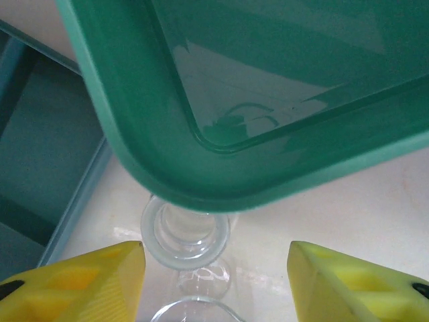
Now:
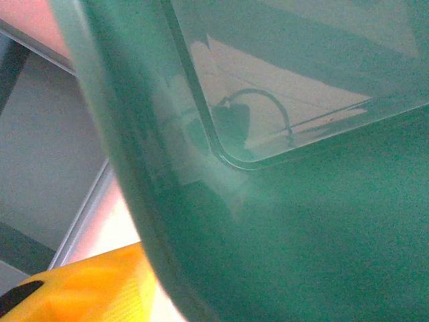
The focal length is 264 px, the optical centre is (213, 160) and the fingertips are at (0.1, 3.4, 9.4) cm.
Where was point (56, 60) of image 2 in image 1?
[66, 63]
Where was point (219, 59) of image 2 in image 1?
[198, 61]
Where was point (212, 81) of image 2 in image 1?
[193, 85]
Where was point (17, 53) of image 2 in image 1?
[29, 56]
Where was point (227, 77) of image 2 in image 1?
[206, 79]
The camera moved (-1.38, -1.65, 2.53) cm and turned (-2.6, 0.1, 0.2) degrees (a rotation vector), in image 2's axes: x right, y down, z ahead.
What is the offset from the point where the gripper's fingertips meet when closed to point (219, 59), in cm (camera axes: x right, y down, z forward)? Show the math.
Match in image 1: (198, 61)
Lens distortion: small
With the camera's turn undone = (198, 61) rotated by (2.6, -0.1, -0.2) degrees = (197, 47)
Parallax in x = 197 - 219 = -22 px
Pixels from centre = 197 - 213 = -16 px
Depth = (focal length · move right - pixels from centre · move ahead) / parallax = (264 · (-1.38) - (-16) · 2.53) / (-22) = (-364.32 - (-40.48)) / (-22) = -323.84 / (-22) = 14.7 cm
Right of the camera = (x - centre x) · depth / focal length = (219 - 213) · 14.7 / 264 = 0.3 cm
Down from the camera = (y - centre y) · depth / focal length = (59 - 160) · 14.7 / 264 = -5.6 cm
From the fingertips = (right, down, depth) - fingertips = (0.3, -5.6, 14.7) - (0.1, 3.4, 9.4) = (0.2, -9.0, 5.3) cm
Would closing now pinch that exact spot? no
